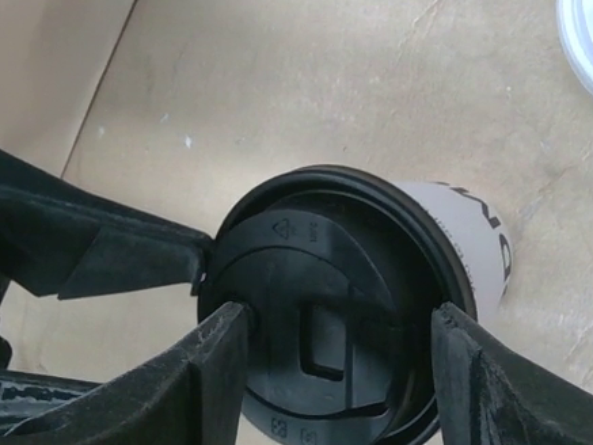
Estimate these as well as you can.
(1) Give the straight-line distance between the round black sip lid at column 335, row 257 and the tool tip. Measure in millimetres. Digits only.
Solution: 14
